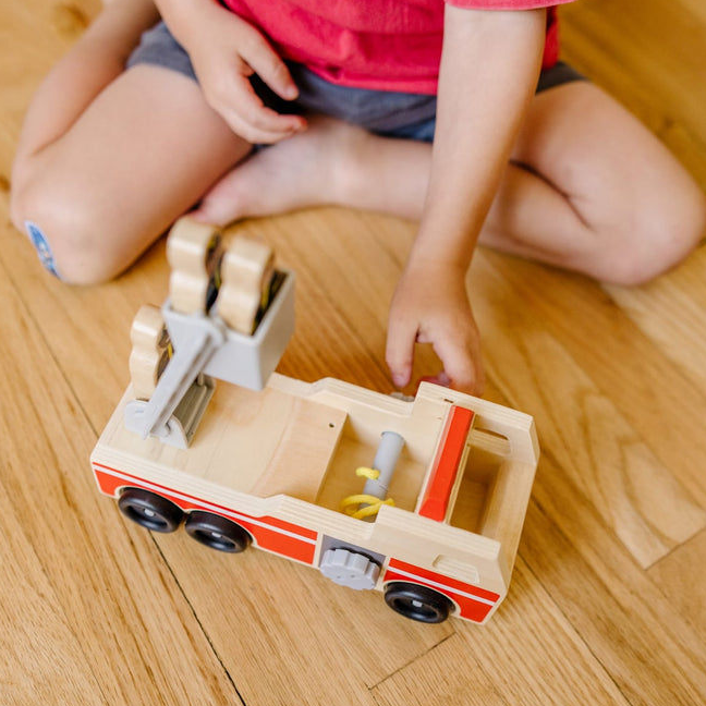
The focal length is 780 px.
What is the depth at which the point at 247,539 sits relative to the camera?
0.58m

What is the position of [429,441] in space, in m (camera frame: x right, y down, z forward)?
(0.06, 0.07, 0.57)

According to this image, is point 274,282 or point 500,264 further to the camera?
point 500,264

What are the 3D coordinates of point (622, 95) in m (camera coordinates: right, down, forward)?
(0.33, -0.31, 0.94)

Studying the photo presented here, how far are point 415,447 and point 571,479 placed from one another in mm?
171

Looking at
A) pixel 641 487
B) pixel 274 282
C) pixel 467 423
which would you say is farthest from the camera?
pixel 641 487

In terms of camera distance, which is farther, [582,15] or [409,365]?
[582,15]

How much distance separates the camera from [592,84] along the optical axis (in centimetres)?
79

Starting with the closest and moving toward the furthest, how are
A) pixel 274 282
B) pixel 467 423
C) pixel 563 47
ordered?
pixel 274 282 < pixel 467 423 < pixel 563 47

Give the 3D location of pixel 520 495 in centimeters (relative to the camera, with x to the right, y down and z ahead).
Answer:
(12, 10, 56)

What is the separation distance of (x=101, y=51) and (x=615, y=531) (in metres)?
0.68

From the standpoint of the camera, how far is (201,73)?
2.26 feet

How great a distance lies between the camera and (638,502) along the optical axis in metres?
0.67

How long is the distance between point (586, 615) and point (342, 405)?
0.26 metres

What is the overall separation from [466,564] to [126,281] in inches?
16.6

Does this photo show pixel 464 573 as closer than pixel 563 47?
Yes

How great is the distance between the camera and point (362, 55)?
67 cm

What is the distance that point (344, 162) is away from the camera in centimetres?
77

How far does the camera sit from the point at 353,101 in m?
0.73

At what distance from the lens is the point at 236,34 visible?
0.67 meters

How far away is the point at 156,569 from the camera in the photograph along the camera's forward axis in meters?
0.60

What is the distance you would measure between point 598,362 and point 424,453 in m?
0.25

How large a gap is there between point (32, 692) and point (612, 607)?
441 millimetres
